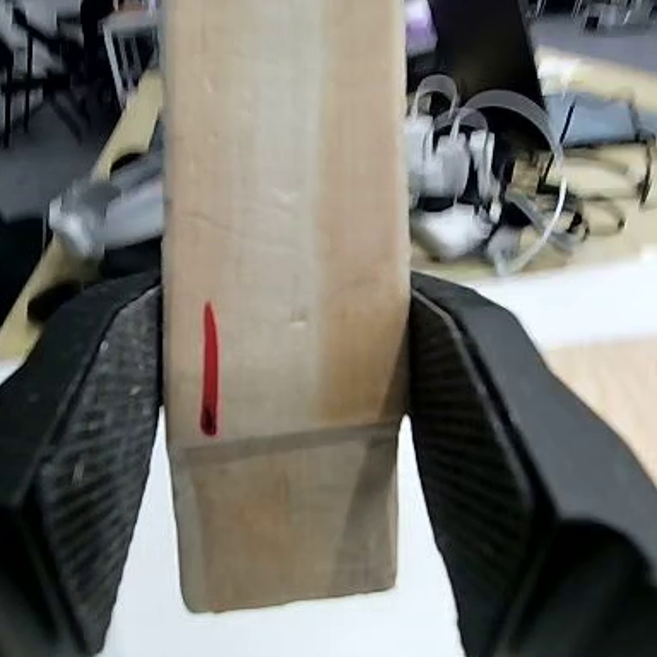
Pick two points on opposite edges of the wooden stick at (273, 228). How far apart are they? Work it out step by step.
True span ≈ 3.8 cm
Opposite edges: (166, 228), (406, 228)
Apparent span = 406 − 166 = 240 px
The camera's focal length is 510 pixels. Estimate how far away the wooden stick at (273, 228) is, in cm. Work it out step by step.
Distance = focal length × true span / apparent span = 510 × 3.8 / 240 = 8.1 cm
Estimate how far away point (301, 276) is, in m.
0.082
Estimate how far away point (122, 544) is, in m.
0.069
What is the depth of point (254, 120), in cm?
8.3
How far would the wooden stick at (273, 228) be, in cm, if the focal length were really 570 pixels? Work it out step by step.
Distance = focal length × true span / apparent span = 570 × 3.8 / 240 = 9.0 cm
